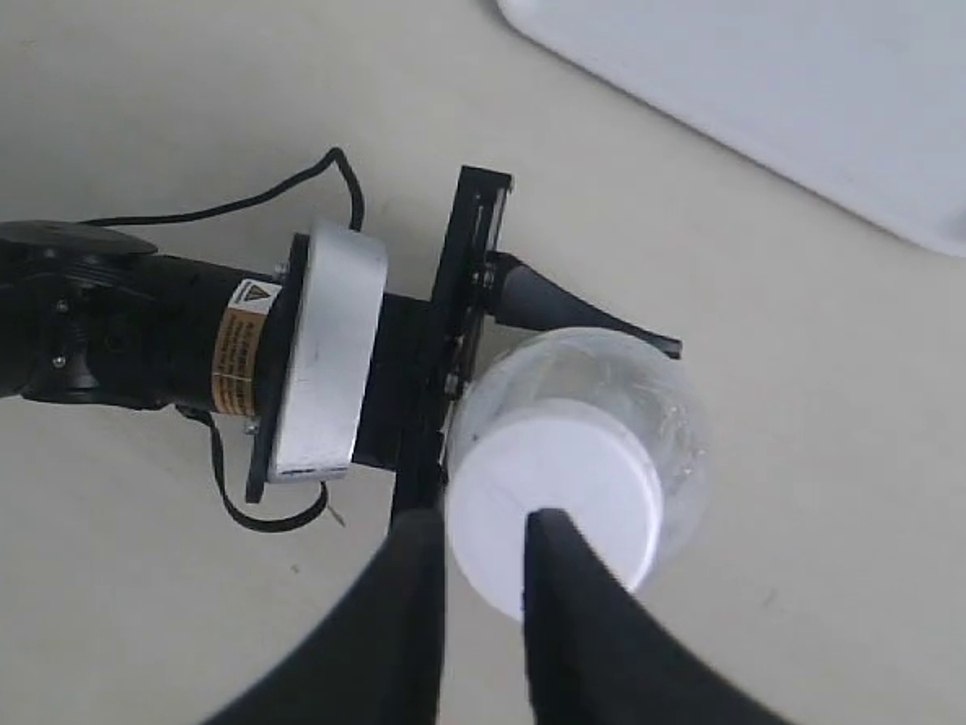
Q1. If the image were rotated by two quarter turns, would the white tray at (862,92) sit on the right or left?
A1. Left

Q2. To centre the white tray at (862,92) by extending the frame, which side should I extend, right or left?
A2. Right

